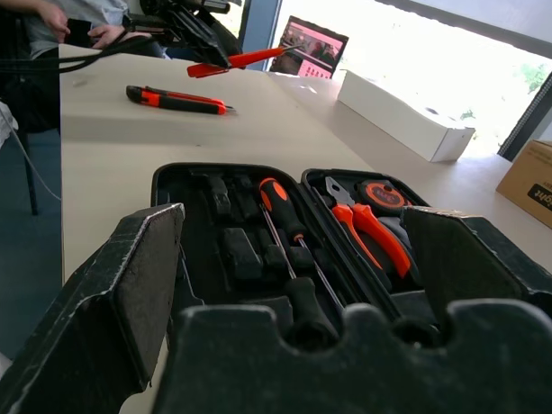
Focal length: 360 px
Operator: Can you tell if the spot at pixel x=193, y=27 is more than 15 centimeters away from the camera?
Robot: Yes.
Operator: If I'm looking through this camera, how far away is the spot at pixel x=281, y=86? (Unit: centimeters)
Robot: 77.3 centimeters.
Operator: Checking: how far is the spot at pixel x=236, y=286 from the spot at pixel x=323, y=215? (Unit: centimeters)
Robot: 11.0 centimeters.
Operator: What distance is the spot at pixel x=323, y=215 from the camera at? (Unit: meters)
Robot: 0.321 meters.
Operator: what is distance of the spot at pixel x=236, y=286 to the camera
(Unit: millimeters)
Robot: 254 millimeters.
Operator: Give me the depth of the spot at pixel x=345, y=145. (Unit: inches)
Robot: 22.4 inches.
